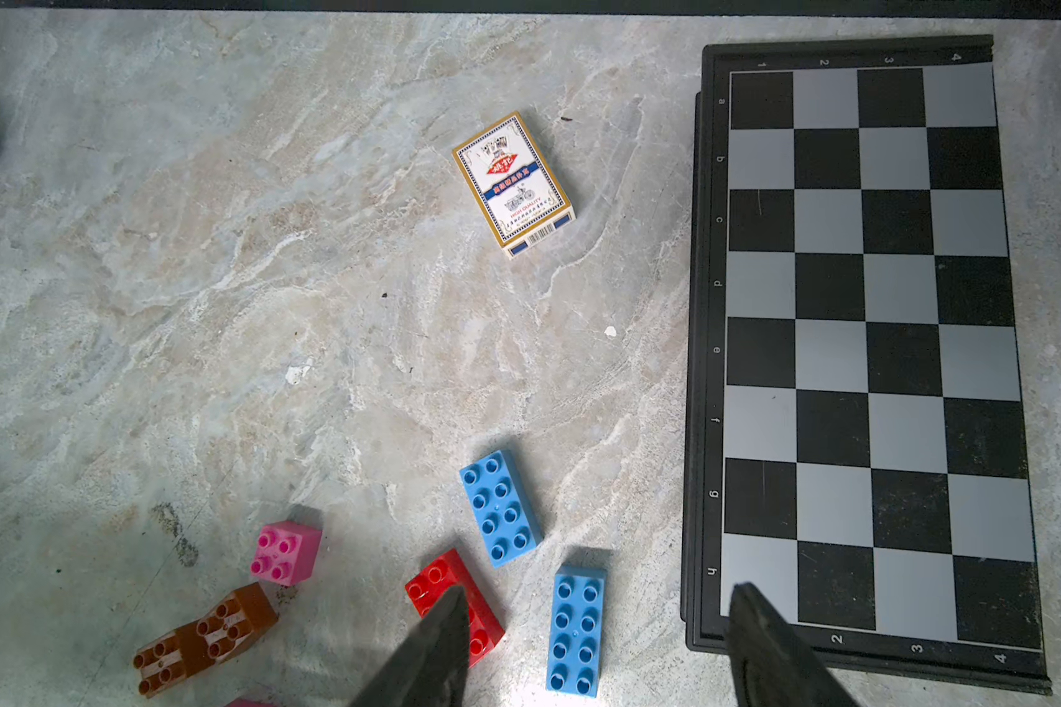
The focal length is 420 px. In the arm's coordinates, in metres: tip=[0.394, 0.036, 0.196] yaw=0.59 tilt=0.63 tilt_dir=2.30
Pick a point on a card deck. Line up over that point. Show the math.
Card deck: at (513, 184)
Going straight down, the gripper lands at: (622, 497)
Gap right in the image ≈ -0.077 m
Gap up in the image ≈ 0.205 m
Image right, in the arm's axes = (cos(yaw), sin(yaw)) = (cos(0.59), sin(0.59)) = (0.831, 0.556)
Image up, in the arm's axes = (-sin(yaw), cos(yaw)) = (-0.556, 0.831)
Move = gap right · image right + gap up · image up = -0.077 · (0.831, 0.556) + 0.205 · (-0.556, 0.831) = (-0.178, 0.128) m
Goal = tip + move = (0.394, 0.036) + (-0.178, 0.128) = (0.216, 0.164) m
Length of the move = √((-0.178)² + 0.128²) = 0.219 m
Lined up before the move (within 0.02 m)? 0.219 ≥ 0.02, so no
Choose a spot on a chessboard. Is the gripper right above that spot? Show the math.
Chessboard: at (868, 348)
Going straight down, the gripper lands at: (622, 497)
Gap right in the image ≈ 0.142 m
Gap up in the image ≈ 0.085 m
Image right, in the arm's axes = (cos(yaw), sin(yaw)) = (cos(0.59), sin(0.59)) = (0.831, 0.556)
Image up, in the arm's axes = (-sin(yaw), cos(yaw)) = (-0.556, 0.831)
Move = gap right · image right + gap up · image up = 0.142 · (0.831, 0.556) + 0.085 · (-0.556, 0.831) = (0.071, 0.150) m
Goal = tip + move = (0.394, 0.036) + (0.071, 0.150) = (0.465, 0.186) m
Length of the move = √(0.071² + 0.150²) = 0.166 m
Lined up (within 0.02 m)? 0.166 ≥ 0.02, so no
